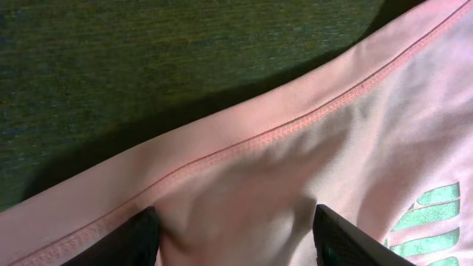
How big a vertical shift, in the gripper frame, aims the gripper at the stitched hem near (244, 144)?

up: 2.5cm

How far forward of the tool tip is the stitched hem near (244, 144), along the tool axis?

about 1.6cm

